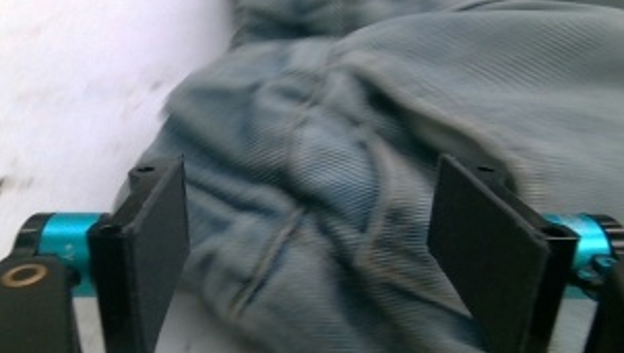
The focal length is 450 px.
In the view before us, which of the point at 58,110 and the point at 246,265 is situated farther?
the point at 58,110

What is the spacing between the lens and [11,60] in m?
0.19

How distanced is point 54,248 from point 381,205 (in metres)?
0.07

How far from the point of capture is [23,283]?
0.201 feet

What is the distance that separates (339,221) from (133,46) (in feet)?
0.50

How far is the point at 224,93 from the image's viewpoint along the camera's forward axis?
0.15m

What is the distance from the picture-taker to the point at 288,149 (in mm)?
127

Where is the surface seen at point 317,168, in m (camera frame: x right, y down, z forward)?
(0.001, -0.002, 0.121)

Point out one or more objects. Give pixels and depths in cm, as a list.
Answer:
- denim shorts (410, 143): 14.4 cm

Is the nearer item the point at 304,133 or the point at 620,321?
the point at 620,321

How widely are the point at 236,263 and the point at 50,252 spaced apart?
41mm

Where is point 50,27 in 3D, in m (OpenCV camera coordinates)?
(-0.129, -0.073, 0.210)

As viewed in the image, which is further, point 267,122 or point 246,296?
point 267,122

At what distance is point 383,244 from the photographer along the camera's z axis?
0.11 meters

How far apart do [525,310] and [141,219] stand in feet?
0.21

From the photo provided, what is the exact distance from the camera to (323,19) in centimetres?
19.5

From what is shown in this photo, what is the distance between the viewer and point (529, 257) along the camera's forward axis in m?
0.08

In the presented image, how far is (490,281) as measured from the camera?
0.280 ft
